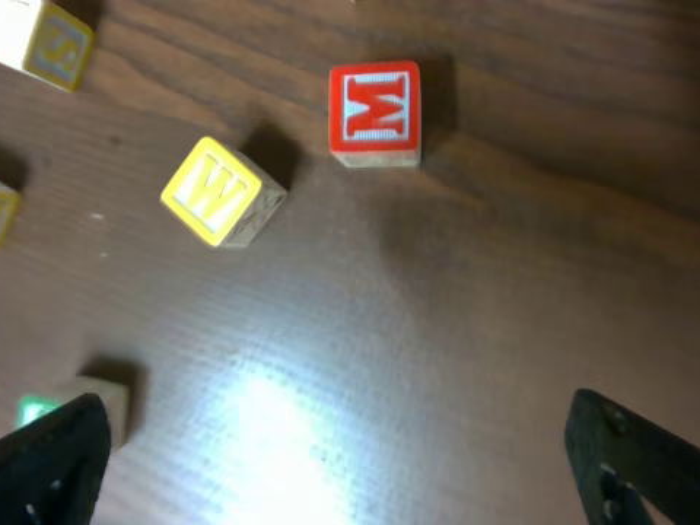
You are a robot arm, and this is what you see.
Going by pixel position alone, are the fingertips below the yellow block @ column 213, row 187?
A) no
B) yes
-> B) yes
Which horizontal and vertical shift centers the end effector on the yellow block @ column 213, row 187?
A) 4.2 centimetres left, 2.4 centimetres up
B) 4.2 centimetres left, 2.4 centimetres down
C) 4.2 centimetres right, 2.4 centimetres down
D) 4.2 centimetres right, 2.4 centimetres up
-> A) 4.2 centimetres left, 2.4 centimetres up
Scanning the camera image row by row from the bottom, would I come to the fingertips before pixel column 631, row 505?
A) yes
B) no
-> B) no
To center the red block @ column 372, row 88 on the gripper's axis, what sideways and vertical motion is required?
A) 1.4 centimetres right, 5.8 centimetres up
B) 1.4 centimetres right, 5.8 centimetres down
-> A) 1.4 centimetres right, 5.8 centimetres up
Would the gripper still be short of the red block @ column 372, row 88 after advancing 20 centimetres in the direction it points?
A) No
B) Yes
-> A) No
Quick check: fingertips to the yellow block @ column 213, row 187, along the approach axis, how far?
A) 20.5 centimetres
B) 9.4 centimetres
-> B) 9.4 centimetres
